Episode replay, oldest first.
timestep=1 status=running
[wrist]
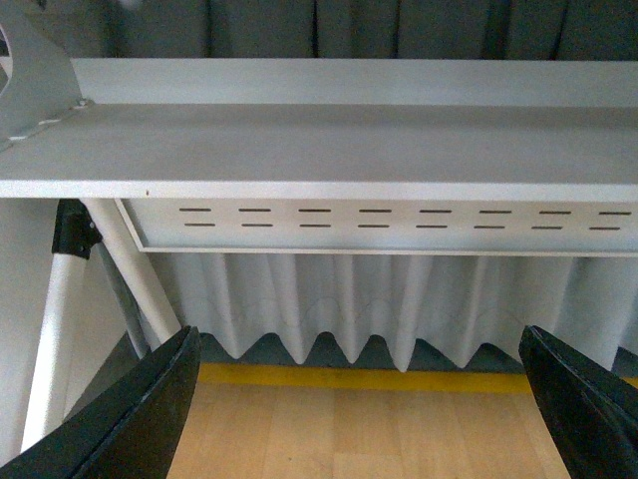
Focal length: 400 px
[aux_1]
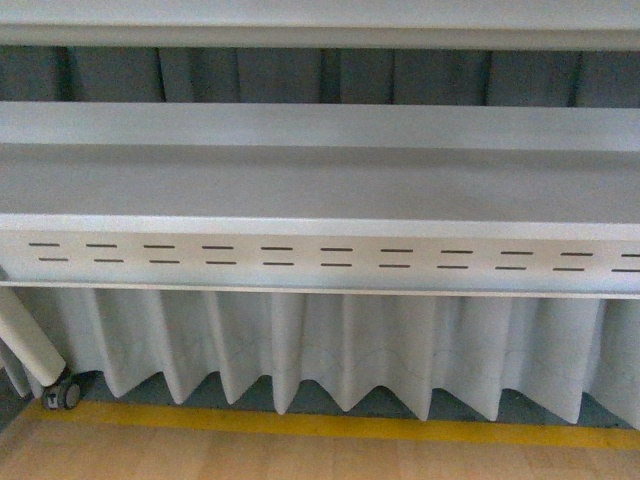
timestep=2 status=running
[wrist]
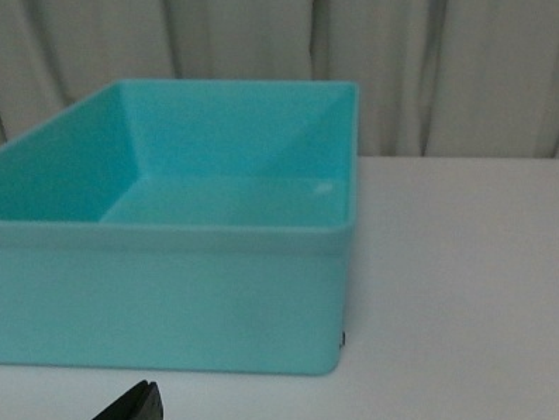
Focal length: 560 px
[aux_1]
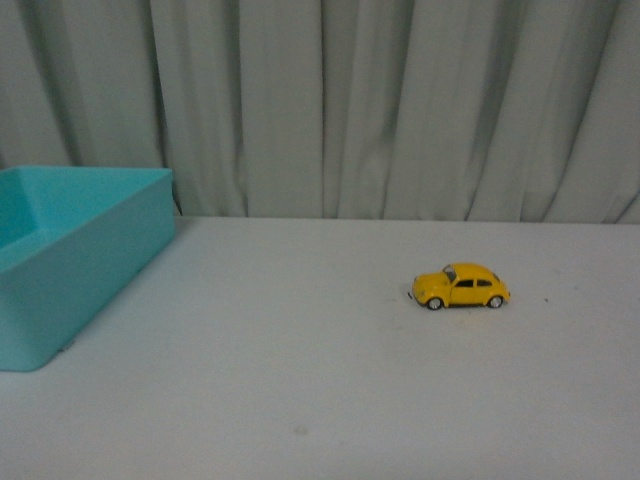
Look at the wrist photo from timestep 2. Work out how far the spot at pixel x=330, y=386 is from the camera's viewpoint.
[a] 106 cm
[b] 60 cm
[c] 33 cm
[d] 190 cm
[c] 33 cm
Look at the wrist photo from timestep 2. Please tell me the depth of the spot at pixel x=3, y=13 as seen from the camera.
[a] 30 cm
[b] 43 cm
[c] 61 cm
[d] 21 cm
[c] 61 cm
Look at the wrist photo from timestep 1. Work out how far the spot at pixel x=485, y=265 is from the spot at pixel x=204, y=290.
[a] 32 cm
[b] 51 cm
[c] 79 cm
[b] 51 cm
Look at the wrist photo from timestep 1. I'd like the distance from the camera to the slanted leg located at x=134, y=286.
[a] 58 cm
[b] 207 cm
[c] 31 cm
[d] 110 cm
[a] 58 cm
